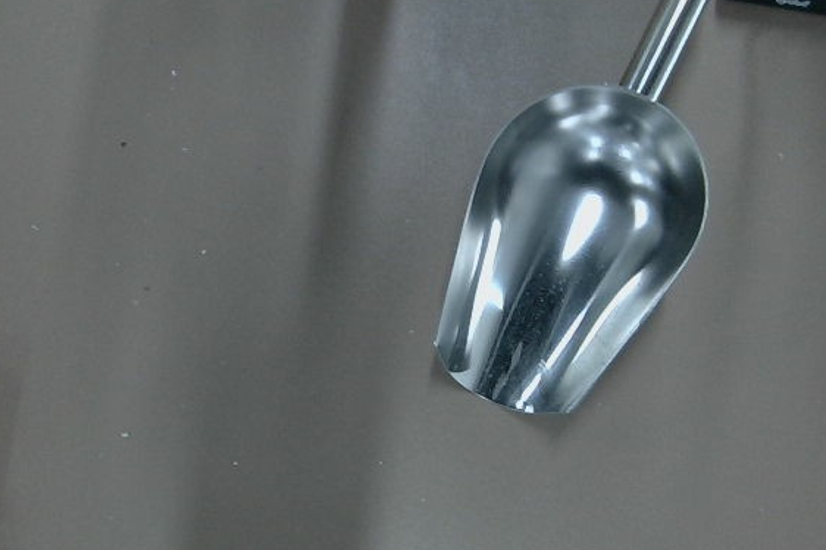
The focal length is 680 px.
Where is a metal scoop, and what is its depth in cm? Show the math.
Position in the image: (587, 212)
Opposite edges: (496, 137), (704, 215)
Span in pixels = √((704 - 496)² + (215 - 137)²) = 222 px
True span ≈ 9.2 cm
Distance = focal length · true span / span in pixels = 680 · 9.2 / 222 = 28.2 cm
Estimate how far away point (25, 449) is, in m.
0.323
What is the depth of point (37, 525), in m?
0.320
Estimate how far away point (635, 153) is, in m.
0.288
